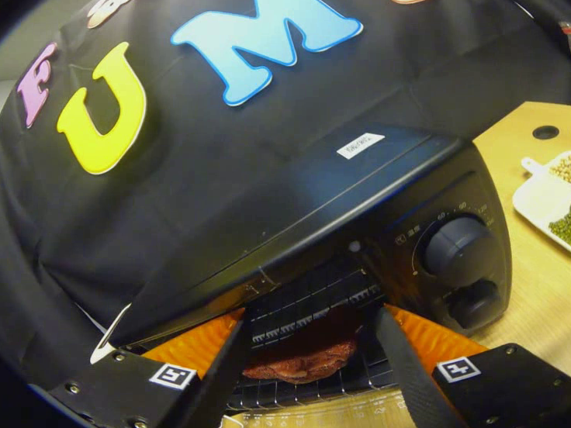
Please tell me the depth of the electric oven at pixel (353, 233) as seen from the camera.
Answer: 9.0 centimeters, roughly.
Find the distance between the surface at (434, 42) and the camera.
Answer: 31.2 centimeters.
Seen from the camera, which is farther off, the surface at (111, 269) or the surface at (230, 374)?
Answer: The surface at (111, 269) lies farther out.
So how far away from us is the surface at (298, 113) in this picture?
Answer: I'd say 41.8 centimeters.
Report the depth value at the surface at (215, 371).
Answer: Around 7.7 centimeters.
